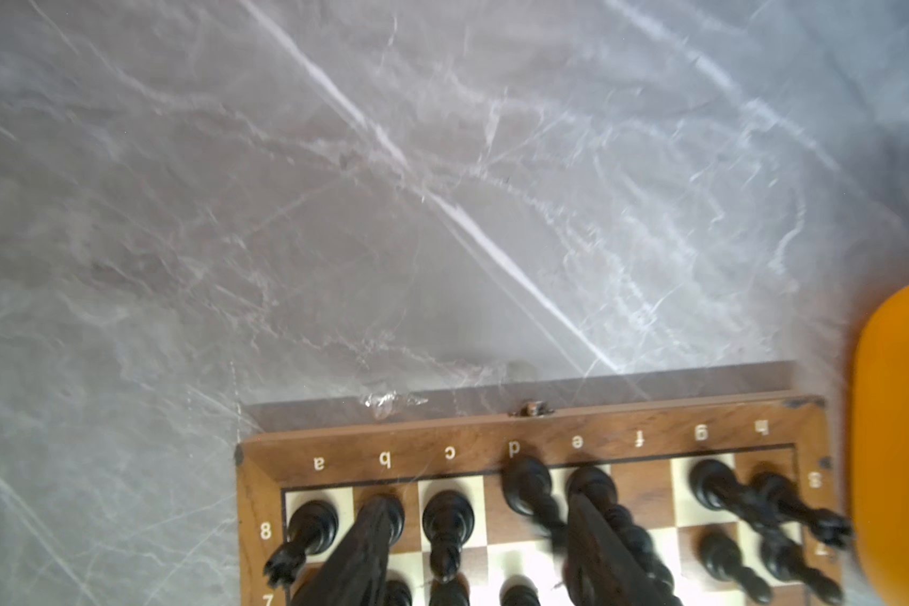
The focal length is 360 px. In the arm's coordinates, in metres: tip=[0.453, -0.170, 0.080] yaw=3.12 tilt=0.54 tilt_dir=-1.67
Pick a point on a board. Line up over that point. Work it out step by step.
Board: pixel (764, 432)
Going straight down, the gripper lands at: (470, 460)
Offset right in the picture ≈ 0.121 m
Offset up in the picture ≈ 0.009 m
Picture right, in the arm's axes = (cos(yaw), sin(yaw)) = (cos(3.12), sin(3.12)) = (-1.000, 0.022)
Picture up, in the arm's axes = (-sin(yaw), cos(yaw)) = (-0.022, -1.000)
Move = offset right * picture right + offset up * picture up = 0.121 * (-1.000, 0.022) + 0.009 * (-0.022, -1.000) = (-0.121, -0.006) m
New position = tip + move = (0.453, -0.170) + (-0.121, -0.006) = (0.332, -0.176) m
Distance to move = sqrt((-0.121)^2 + (-0.006)^2) = 0.121 m
Already lined up (within 0.02 m)? 0.121 >= 0.02, so no
